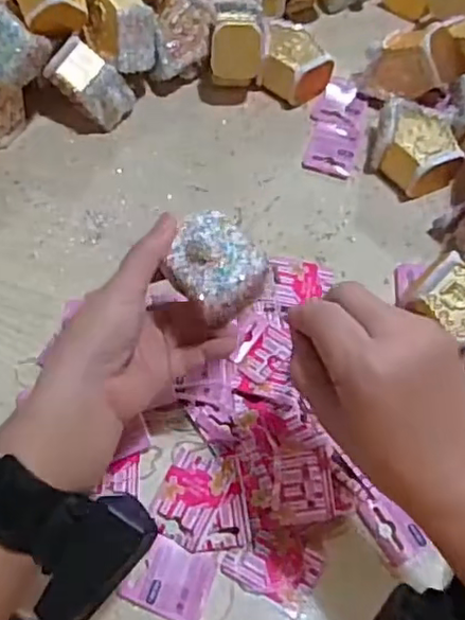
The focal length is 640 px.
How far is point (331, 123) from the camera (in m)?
0.628
